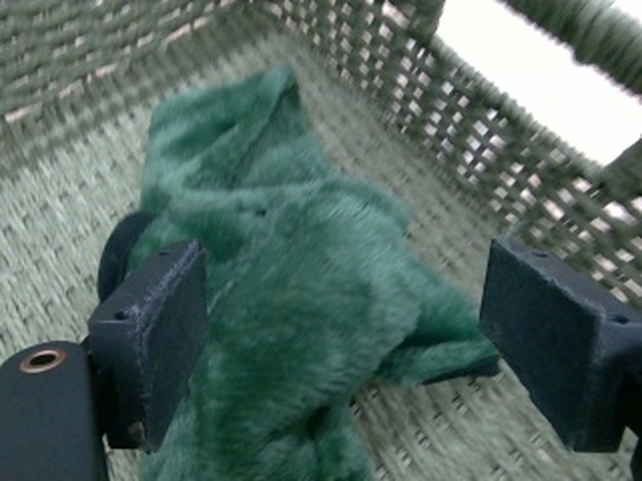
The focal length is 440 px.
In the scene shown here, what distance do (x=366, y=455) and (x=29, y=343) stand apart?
15.9cm

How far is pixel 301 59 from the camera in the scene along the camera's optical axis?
0.260 metres

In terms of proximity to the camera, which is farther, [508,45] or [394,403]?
[508,45]

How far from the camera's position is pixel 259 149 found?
0.218 metres

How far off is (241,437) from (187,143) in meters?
0.139

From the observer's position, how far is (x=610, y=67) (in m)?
0.125

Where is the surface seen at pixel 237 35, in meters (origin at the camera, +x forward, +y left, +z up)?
(0.269, 0.052, 0.129)

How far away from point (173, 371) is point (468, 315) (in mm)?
131

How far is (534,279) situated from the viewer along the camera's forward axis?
0.280ft

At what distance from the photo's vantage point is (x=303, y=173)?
0.218m

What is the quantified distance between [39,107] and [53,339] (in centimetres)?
14.1

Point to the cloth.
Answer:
(303, 301)

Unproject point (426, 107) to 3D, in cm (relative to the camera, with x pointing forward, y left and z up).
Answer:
(20.7, -5.0, 6.3)

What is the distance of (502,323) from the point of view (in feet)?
0.315

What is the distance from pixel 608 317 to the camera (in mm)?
69

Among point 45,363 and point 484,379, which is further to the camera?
point 484,379

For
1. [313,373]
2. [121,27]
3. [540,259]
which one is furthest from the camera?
[121,27]

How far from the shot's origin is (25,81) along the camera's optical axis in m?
0.232
